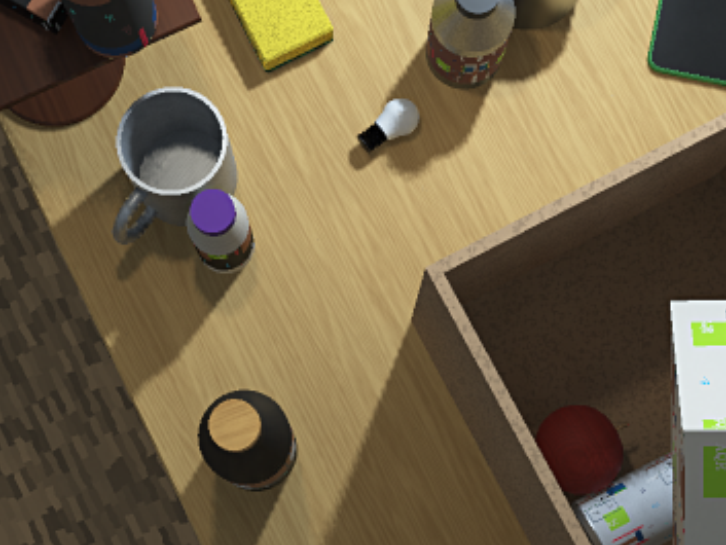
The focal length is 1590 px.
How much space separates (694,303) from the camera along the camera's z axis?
99.0 cm

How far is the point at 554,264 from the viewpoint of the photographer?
1.177 meters

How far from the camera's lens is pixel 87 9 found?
3.058 ft

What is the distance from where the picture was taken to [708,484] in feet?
2.833

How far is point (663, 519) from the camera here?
1095mm

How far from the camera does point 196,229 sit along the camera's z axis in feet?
3.533

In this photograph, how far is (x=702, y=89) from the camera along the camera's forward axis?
47.40 inches
